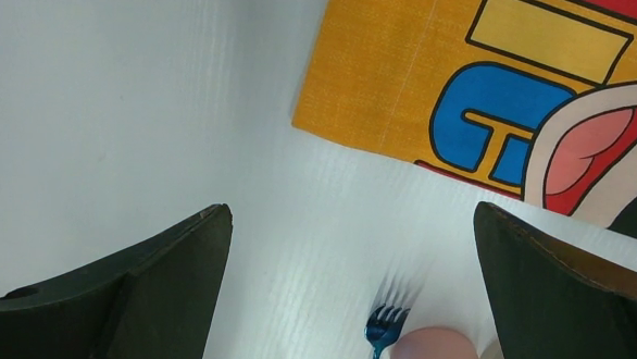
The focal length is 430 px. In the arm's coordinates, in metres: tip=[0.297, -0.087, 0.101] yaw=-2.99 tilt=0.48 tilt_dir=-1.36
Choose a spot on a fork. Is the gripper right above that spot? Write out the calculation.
Fork: pixel (384, 324)
Where the gripper would land: (357, 135)
Offset right in the image ≈ 0.017 m
Offset up in the image ≈ -0.137 m
Image right, in the arm's axes = (cos(yaw), sin(yaw)) = (cos(-2.99), sin(-2.99)) = (-0.989, -0.151)
Image up, in the arm's axes = (-sin(yaw), cos(yaw)) = (0.151, -0.989)
Move = offset right · image right + offset up · image up = 0.017 · (-0.989, -0.151) + (-0.137) · (0.151, -0.989) = (-0.038, 0.133) m
New position = tip + move = (0.297, -0.087) + (-0.038, 0.133) = (0.259, 0.046) m
Distance to move = √((-0.038)² + 0.133²) = 0.138 m
Lined up (within 0.02 m)? 0.138 ≥ 0.02, so no
